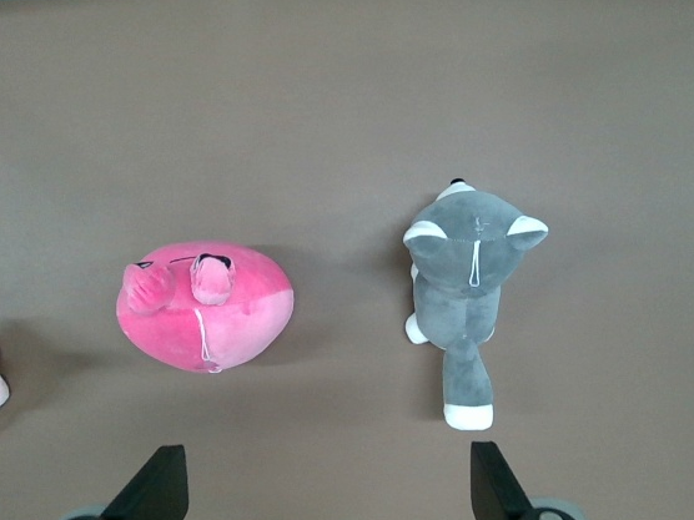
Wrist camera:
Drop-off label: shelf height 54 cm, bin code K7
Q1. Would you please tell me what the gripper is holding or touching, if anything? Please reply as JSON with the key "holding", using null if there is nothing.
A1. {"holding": null}

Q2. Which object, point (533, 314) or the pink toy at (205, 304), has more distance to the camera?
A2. point (533, 314)

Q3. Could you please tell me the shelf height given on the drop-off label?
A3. The shelf height on the label is 54 cm.

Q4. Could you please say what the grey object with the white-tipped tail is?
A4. A plush animal toy

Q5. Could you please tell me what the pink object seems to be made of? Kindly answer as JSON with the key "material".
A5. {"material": "soft plush fabric"}

